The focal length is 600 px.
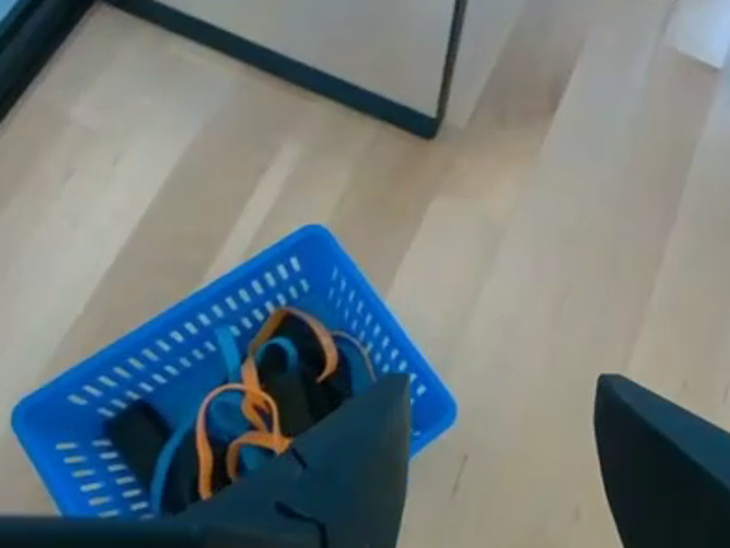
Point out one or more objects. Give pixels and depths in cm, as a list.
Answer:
- blue tray [218, 404]: 29.2 cm

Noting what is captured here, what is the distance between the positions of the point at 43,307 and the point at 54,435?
89 mm

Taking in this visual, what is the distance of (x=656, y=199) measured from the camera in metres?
0.353

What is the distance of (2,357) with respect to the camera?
32.8 cm

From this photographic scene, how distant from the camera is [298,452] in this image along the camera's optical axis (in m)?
0.075

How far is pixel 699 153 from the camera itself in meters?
0.364

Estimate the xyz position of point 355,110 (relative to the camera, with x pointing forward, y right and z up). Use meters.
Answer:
(0.375, -0.004, 0.100)

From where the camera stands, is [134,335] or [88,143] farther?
[88,143]

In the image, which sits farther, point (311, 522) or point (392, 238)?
point (392, 238)

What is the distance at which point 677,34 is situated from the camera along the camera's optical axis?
39.4cm

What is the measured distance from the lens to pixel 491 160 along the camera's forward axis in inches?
14.29

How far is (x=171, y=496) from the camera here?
11.32 inches

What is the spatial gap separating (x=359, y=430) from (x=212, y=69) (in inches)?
13.74

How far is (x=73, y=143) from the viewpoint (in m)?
0.368

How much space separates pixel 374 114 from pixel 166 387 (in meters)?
0.195

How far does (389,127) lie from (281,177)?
0.236 ft

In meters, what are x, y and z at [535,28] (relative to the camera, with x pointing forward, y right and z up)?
(0.395, 0.115, 0.164)

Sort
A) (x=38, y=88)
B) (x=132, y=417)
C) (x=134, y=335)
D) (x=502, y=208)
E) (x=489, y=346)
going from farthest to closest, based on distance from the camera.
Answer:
1. (x=38, y=88)
2. (x=502, y=208)
3. (x=489, y=346)
4. (x=132, y=417)
5. (x=134, y=335)
